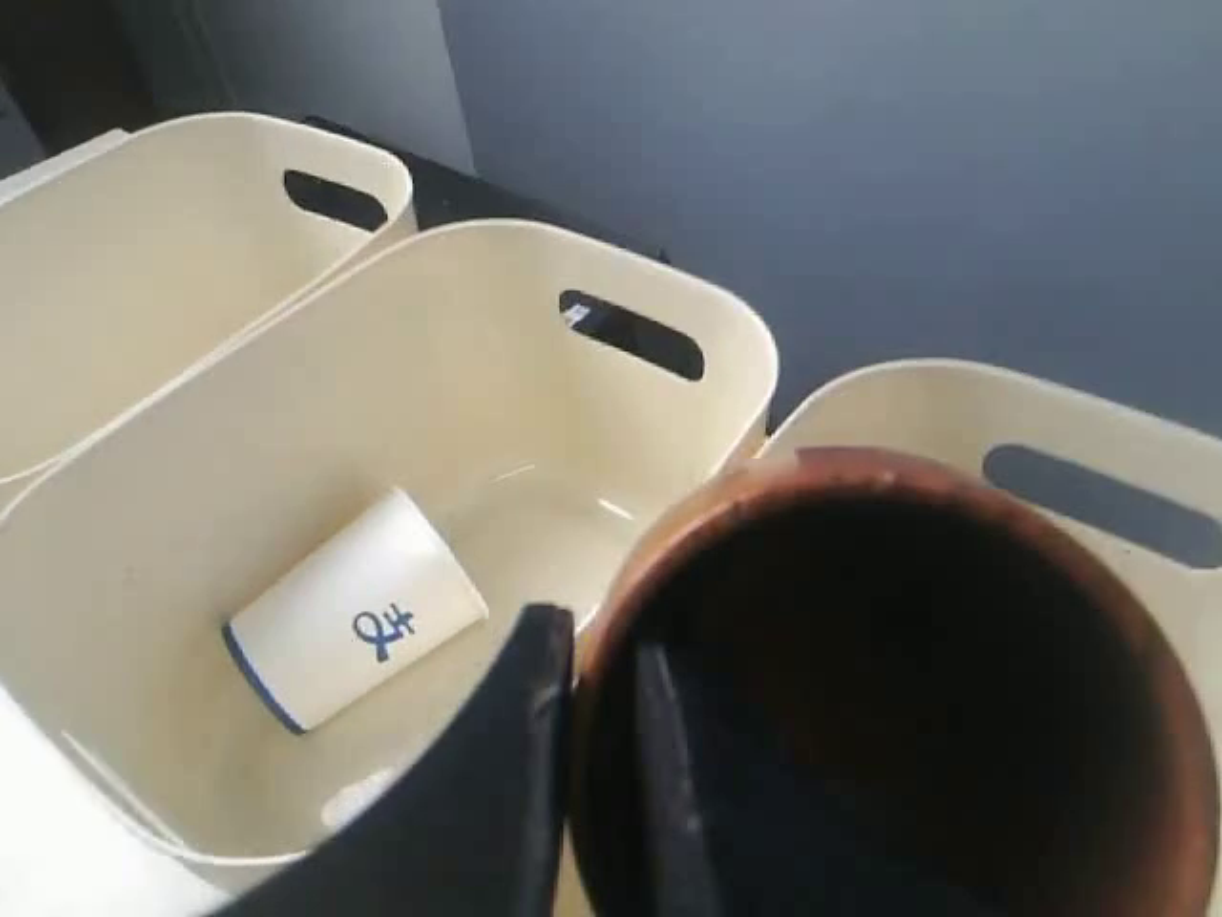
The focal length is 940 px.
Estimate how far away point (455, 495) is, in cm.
45.5
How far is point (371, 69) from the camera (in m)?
1.038
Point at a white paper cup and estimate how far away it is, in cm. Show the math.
Location: (384, 593)
Opposite edges: (309, 556), (388, 675)
Apparent size = sqrt((388 - 309)**2 + (675 - 556)**2) = 143 px
Real size ~ 5.8 cm
Distance = focal length * real size / apparent size = 940 * 5.8 / 143 = 38.1 cm
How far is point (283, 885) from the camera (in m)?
0.062
